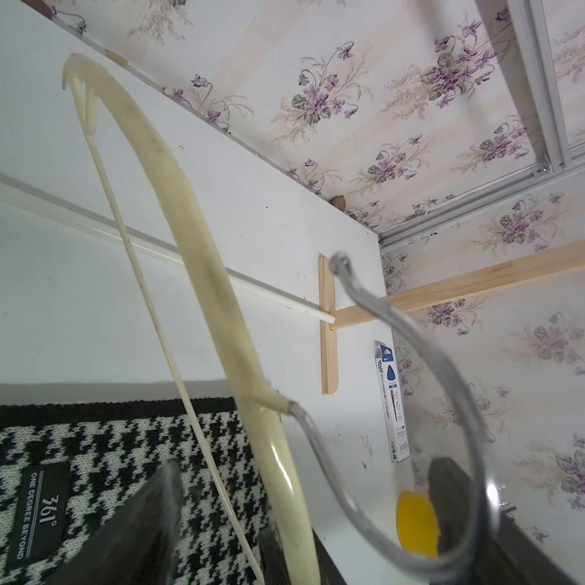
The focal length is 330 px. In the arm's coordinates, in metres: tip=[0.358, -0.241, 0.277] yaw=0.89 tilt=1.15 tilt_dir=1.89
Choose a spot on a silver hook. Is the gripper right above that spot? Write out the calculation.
Silver hook: at (454, 563)
Going straight down, the gripper lands at: (259, 470)
Offset right in the picture ≈ 0.013 m
Offset up in the picture ≈ -0.018 m
Picture right, in the arm's axes = (cos(yaw), sin(yaw)) = (cos(0.89), sin(0.89)) = (0.629, 0.777)
Picture up, in the arm's axes = (-sin(yaw), cos(yaw)) = (-0.777, 0.629)
Move = offset right × picture right + offset up × picture up = 0.013 × (0.629, 0.777) + (-0.018) × (-0.777, 0.629) = (0.022, -0.001) m
Target = tip + move = (0.358, -0.241) + (0.022, -0.001) = (0.380, -0.242) m
Length of the move = √(0.022² + (-0.001)²) = 0.022 m
Lined up (within 0.02 m)? 0.022 ≥ 0.02, so no
